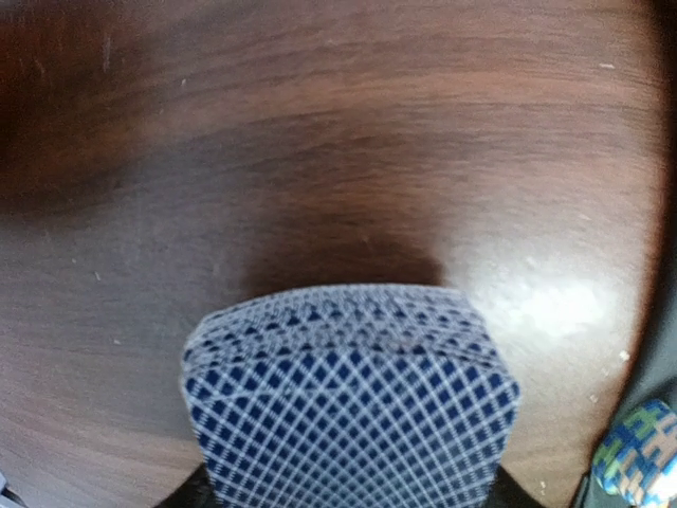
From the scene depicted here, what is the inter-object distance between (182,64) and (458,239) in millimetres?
72

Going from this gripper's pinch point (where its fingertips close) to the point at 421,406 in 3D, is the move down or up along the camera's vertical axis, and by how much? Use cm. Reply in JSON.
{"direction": "up", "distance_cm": 2.9}

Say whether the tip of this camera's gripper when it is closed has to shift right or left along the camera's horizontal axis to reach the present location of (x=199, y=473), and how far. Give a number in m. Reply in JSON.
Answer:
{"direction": "left", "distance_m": 0.034}

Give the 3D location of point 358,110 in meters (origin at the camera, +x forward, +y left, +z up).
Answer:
(0.067, -0.002, 0.031)

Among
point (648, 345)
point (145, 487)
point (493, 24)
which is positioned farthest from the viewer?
point (145, 487)

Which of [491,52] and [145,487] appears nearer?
[491,52]

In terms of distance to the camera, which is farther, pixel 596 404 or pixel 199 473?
pixel 596 404

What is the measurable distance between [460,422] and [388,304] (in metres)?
0.026

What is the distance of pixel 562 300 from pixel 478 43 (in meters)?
0.064

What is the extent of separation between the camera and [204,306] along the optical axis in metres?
0.082

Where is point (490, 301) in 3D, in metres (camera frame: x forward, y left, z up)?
(0.080, -0.034, -0.009)

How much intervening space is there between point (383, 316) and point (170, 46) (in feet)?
0.239

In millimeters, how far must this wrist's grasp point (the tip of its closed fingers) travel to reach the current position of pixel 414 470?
40

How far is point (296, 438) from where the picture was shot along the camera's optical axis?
0.056 metres

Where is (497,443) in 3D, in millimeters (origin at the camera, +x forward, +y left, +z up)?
(57, -28, -33)

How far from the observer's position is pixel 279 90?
6.5 centimetres

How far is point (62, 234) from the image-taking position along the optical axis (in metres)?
0.076

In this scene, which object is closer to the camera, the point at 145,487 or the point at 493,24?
the point at 493,24

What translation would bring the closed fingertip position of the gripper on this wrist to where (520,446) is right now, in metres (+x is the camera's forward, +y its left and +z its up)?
(0.005, -0.056, -0.008)

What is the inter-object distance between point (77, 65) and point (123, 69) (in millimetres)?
16

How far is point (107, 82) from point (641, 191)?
135mm

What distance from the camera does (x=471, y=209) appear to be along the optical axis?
73 mm

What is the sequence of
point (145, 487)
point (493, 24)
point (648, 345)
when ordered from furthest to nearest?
point (145, 487), point (648, 345), point (493, 24)

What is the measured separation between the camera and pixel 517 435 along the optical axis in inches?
3.79

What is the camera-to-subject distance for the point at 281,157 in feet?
0.229

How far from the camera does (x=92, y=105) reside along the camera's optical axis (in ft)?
0.213

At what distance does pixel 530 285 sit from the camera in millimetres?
79
